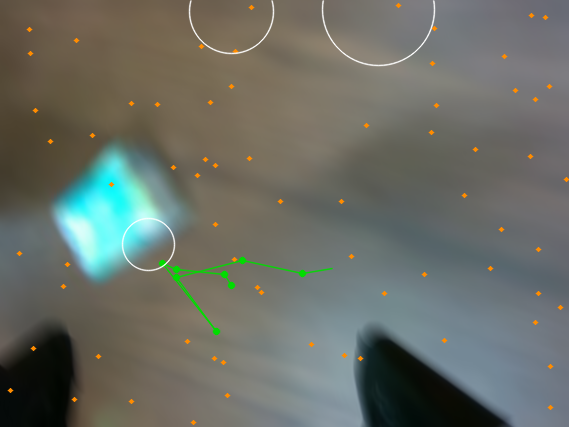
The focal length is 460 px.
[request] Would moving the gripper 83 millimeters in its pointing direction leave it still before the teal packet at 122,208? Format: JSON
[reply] {"answer": true}
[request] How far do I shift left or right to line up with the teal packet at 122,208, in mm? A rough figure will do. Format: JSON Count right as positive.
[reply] {"right_mm": -54}
